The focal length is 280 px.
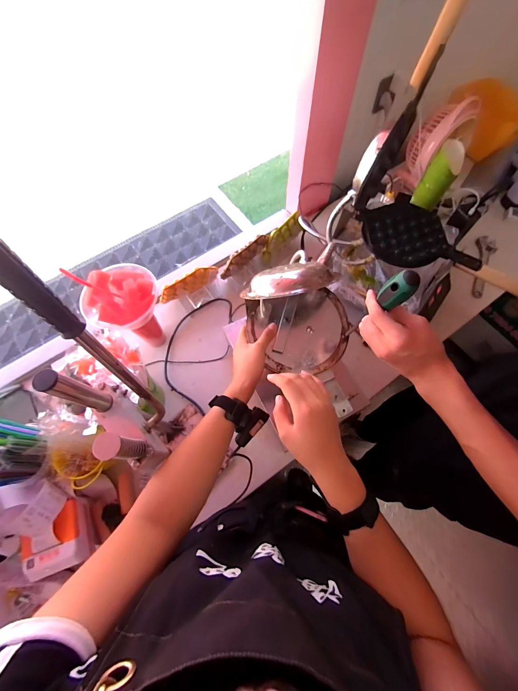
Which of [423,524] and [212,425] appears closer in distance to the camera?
[212,425]

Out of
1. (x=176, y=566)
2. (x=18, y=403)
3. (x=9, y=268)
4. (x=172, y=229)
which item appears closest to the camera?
(x=9, y=268)

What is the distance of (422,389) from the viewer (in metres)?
0.403

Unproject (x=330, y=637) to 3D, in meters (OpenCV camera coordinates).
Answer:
(0.055, 0.225, 0.217)

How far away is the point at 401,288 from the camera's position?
34.0cm

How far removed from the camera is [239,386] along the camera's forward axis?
1.509 feet

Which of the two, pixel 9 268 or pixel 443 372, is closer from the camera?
pixel 9 268

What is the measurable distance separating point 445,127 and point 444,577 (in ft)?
5.475

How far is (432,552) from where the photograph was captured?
1.204m

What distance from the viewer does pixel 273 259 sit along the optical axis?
2.835 feet

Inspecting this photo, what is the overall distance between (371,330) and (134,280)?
487 mm

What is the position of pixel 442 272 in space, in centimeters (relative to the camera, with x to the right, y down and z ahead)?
(47.6, -18.9, 72.9)

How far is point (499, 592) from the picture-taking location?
108.0 cm

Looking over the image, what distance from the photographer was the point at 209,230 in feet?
7.357

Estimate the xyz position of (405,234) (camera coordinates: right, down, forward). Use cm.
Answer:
(34.4, -26.0, 65.8)

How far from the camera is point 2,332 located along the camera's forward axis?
1866mm

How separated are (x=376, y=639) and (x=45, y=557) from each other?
63.0 centimetres

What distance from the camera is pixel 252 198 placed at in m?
2.394

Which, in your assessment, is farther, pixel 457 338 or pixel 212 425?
pixel 457 338

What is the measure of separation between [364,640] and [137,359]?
495 millimetres

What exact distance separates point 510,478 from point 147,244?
237.5cm

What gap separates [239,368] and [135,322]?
0.875ft

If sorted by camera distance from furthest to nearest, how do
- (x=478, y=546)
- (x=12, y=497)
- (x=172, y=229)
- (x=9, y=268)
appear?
(x=172, y=229) > (x=478, y=546) > (x=12, y=497) > (x=9, y=268)
